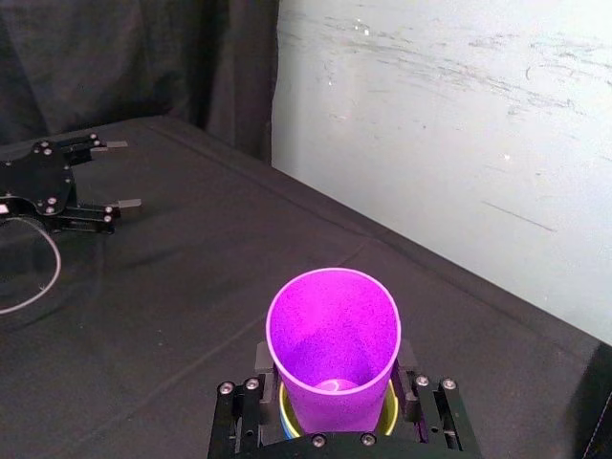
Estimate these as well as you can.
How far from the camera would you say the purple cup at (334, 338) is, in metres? about 0.196 m
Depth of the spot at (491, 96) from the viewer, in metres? about 0.585 m
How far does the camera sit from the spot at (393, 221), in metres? about 0.831 m
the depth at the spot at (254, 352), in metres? about 0.333 m
